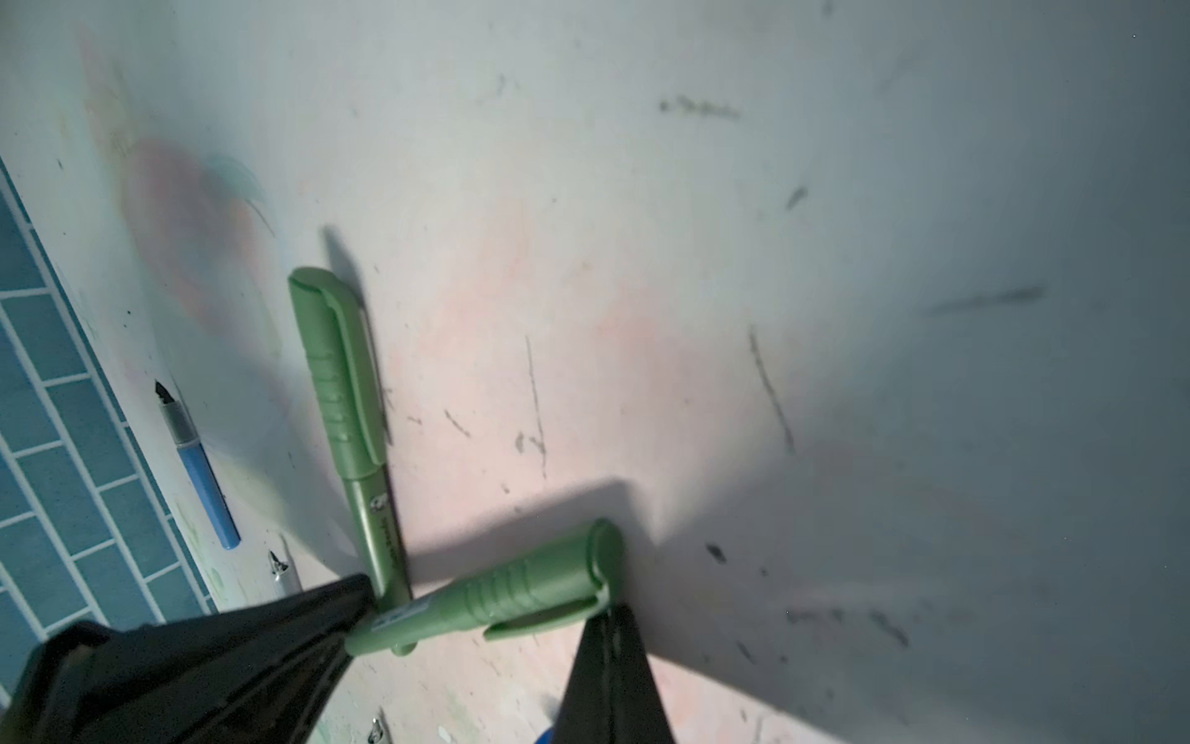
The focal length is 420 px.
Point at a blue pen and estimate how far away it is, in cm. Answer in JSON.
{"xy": [183, 432], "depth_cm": 28.4}
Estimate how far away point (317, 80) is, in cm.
9.7
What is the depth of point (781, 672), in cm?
7.6
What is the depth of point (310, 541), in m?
0.217
